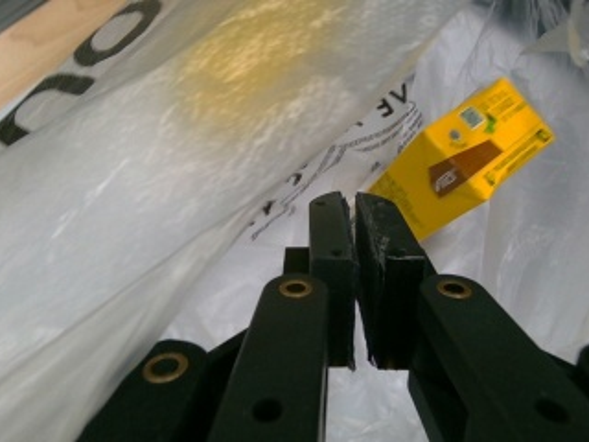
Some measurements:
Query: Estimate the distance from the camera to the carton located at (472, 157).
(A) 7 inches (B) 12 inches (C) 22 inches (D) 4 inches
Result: A
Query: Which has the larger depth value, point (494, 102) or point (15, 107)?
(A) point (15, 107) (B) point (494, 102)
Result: A
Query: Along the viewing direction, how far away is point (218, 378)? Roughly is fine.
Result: 3 inches
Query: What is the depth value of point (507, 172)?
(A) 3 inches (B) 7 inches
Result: B
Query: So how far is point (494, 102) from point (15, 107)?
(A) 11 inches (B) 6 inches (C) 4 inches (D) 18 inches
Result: A
